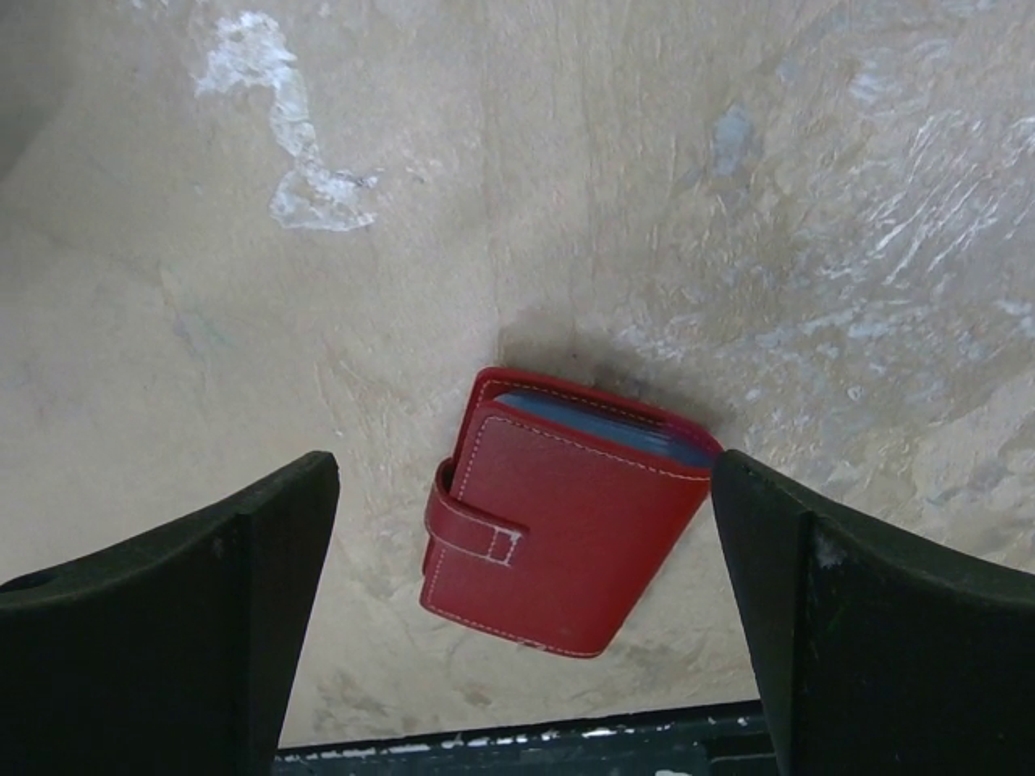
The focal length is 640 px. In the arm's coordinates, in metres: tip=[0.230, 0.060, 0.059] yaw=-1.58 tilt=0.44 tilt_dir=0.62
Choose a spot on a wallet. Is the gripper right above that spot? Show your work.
Wallet: pixel (570, 489)
Where the gripper would land: (564, 375)
Error right in the picture: about 0.006 m
Error up in the picture: about -0.028 m
Picture right, in the arm's axes = (cos(yaw), sin(yaw)) = (cos(-1.58), sin(-1.58)) = (-0.009, -1.000)
Picture up, in the arm's axes = (-sin(yaw), cos(yaw)) = (1.000, -0.009)
Move = error right * picture right + error up * picture up = 0.006 * (-0.009, -1.000) + (-0.028) * (1.000, -0.009) = (-0.028, -0.006) m
Target = tip + move = (0.230, 0.060) + (-0.028, -0.006) = (0.202, 0.054) m
Distance to move = sqrt((-0.028)^2 + (-0.006)^2) = 0.029 m
Lined up (within 0.02 m)? 0.029 >= 0.02, so no
